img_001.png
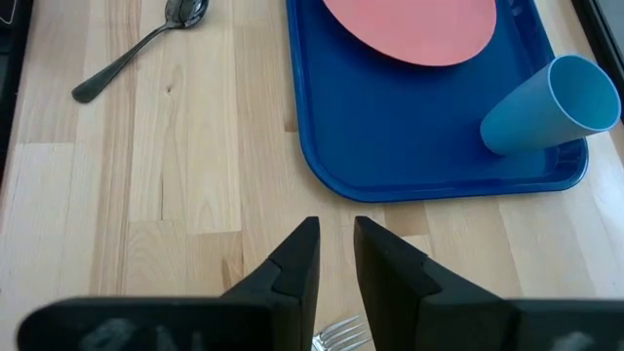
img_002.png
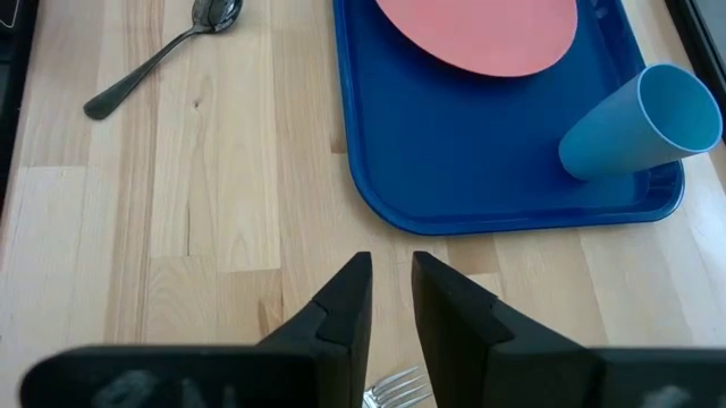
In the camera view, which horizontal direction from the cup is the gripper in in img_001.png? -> Left
